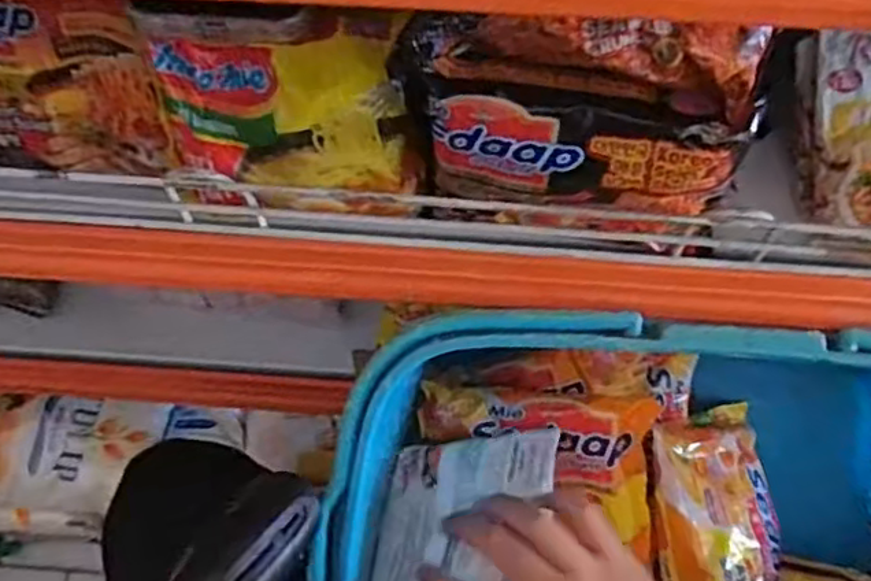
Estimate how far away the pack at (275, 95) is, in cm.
33.2
